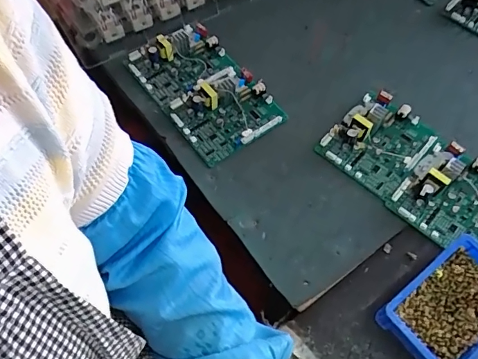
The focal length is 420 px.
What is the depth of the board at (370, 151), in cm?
61.6
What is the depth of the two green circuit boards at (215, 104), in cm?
65.1
